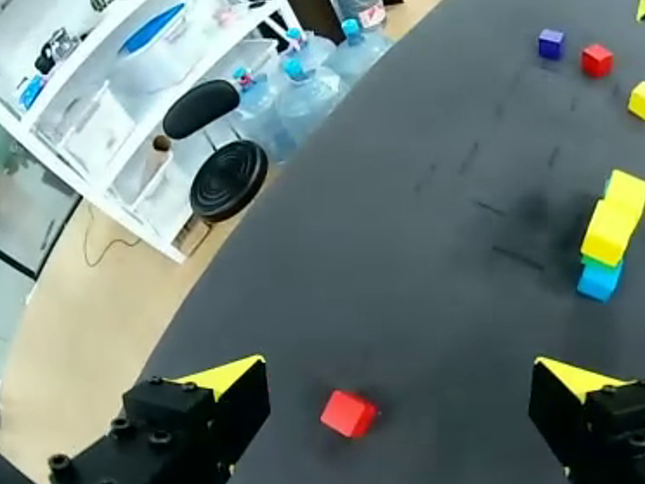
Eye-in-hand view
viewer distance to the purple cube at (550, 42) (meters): 0.35
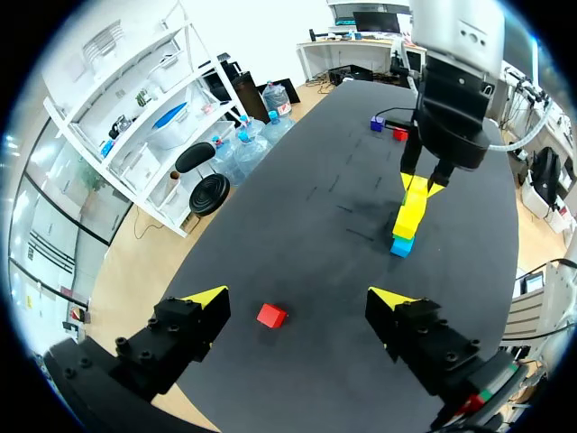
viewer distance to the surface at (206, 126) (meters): 1.20
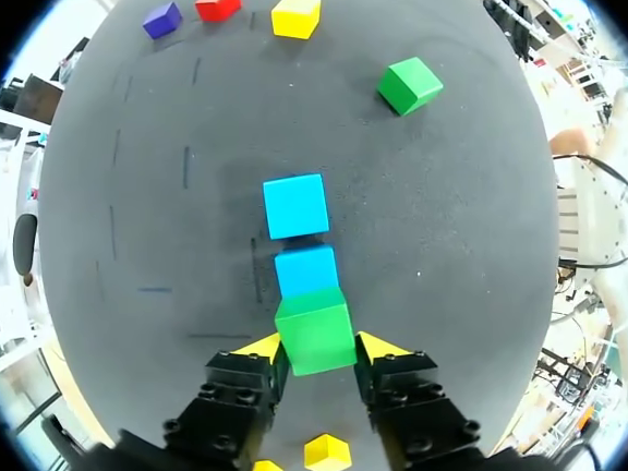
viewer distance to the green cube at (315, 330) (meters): 0.09
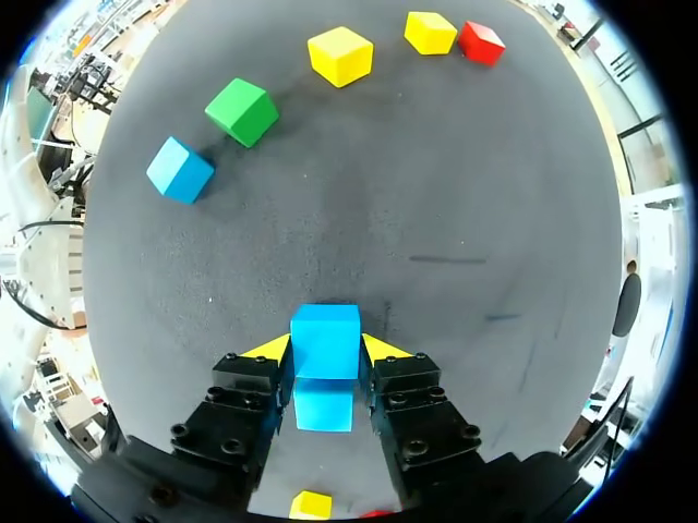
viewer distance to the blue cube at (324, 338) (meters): 0.09
